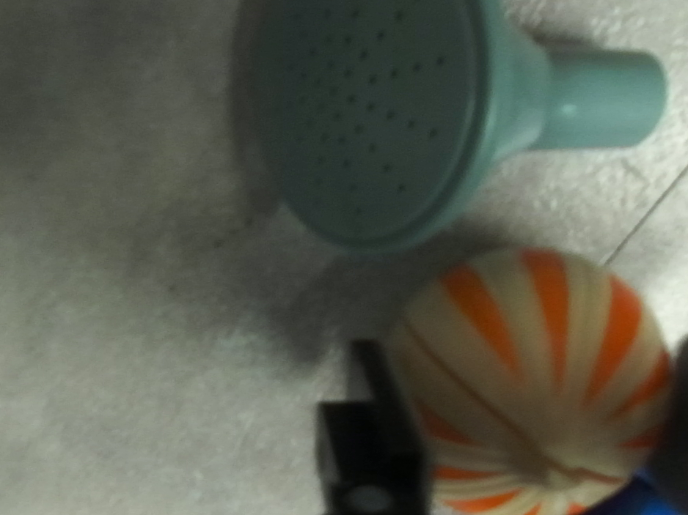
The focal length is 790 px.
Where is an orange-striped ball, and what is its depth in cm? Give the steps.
Pixel: (531, 360)
Endpoints: (497, 251), (578, 513)
Size in pixels = √((578 − 497)² + (513 − 251)²) = 274 px
Actual size ≈ 4.5 cm
Depth = focal length × actual size ÷ size in pixels = 790 × 4.5 ÷ 274 = 13.0 cm
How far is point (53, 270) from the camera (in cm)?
16.4
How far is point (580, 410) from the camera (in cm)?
12.4
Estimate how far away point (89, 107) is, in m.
0.149
